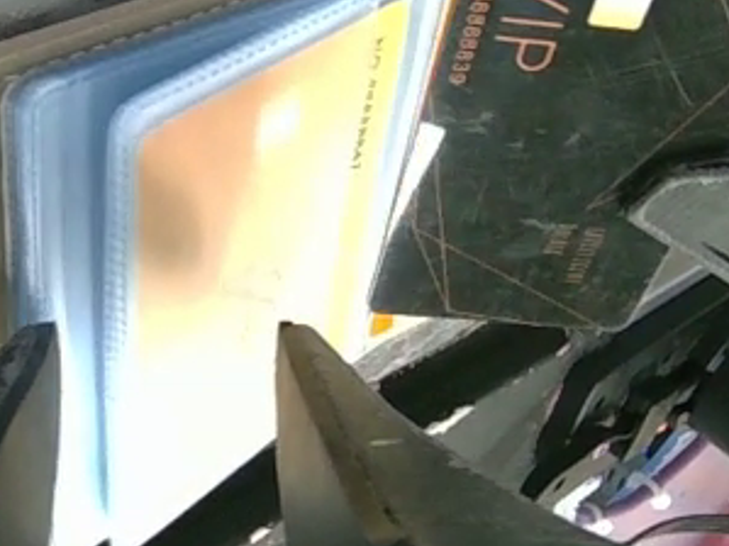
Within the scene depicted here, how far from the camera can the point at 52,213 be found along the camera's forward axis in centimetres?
13.5

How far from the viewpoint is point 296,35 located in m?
0.14

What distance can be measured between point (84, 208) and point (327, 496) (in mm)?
57

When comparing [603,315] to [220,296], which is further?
[603,315]

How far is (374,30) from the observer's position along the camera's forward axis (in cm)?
16.0

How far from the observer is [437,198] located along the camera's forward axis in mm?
198

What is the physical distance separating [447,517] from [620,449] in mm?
344

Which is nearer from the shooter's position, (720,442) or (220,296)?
(220,296)

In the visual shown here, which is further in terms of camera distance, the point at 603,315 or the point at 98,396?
the point at 603,315

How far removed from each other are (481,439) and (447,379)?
0.04 m

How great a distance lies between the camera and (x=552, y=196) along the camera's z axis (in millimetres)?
200

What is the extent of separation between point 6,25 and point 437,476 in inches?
2.84

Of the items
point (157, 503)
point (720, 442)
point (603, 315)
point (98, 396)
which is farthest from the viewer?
point (720, 442)

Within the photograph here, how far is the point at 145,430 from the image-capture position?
0.17 meters

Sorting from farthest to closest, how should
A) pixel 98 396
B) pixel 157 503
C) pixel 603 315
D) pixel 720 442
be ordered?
pixel 720 442 → pixel 603 315 → pixel 157 503 → pixel 98 396

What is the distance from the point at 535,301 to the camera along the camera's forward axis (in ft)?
0.71

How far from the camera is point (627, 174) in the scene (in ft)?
0.65

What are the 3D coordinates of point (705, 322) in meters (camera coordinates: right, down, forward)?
(0.114, 0.017, 0.389)

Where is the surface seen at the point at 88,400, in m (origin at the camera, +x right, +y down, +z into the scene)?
(-0.042, 0.020, 0.158)

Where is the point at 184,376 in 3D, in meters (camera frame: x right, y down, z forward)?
(-0.030, 0.017, 0.170)

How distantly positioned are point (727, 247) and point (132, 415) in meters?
0.11

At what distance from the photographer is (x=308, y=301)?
0.623 feet

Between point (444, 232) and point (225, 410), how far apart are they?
5.3cm
